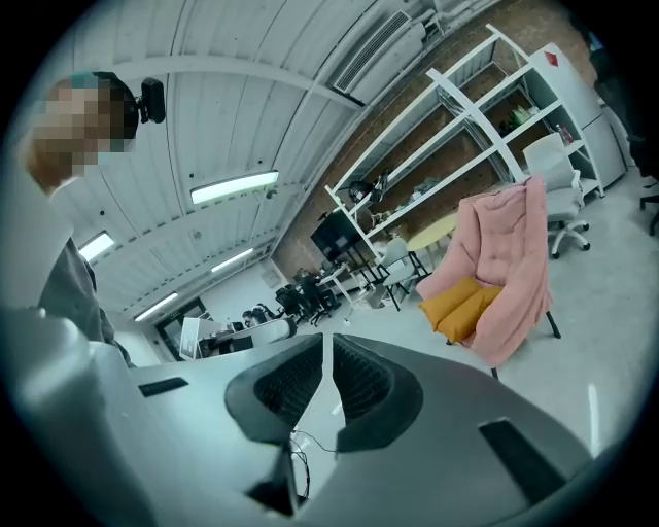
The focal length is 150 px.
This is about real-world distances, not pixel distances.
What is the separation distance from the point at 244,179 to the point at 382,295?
2516mm

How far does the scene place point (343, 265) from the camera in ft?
11.475

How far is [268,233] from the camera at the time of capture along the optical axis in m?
4.796

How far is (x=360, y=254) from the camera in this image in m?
3.019

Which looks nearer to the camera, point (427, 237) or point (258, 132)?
point (427, 237)

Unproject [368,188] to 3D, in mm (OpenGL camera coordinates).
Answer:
(502, 976, -1968)

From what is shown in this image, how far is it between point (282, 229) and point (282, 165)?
2.474 m

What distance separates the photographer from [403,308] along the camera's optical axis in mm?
1881

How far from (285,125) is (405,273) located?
2498mm

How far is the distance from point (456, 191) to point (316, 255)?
3.434 meters

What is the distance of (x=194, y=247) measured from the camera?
265.1cm

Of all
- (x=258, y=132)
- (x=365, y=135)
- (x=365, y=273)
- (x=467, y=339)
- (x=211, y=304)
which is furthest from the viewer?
(x=211, y=304)

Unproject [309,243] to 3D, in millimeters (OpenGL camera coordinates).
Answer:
(-592, 484, -4243)

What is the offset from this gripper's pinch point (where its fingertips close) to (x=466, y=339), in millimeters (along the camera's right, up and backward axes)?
(612, -295, -413)

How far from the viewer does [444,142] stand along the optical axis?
1.462m

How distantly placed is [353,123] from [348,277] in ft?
10.425

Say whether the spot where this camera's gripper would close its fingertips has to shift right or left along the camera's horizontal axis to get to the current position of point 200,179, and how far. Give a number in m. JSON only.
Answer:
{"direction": "left", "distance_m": 1.720}

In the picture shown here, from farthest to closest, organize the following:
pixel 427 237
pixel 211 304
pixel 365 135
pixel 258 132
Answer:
1. pixel 211 304
2. pixel 365 135
3. pixel 258 132
4. pixel 427 237

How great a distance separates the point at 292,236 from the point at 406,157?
3.589 meters

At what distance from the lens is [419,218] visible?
88.37 inches

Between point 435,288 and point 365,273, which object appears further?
point 365,273

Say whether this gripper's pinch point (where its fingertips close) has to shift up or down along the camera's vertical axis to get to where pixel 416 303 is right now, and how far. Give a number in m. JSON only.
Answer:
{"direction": "down", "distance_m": 0.477}

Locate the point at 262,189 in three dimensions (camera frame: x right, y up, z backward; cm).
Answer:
(-134.6, 139.1, -275.2)

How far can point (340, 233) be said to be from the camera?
9.544ft

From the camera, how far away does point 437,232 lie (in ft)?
3.993

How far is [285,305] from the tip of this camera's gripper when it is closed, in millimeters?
4708
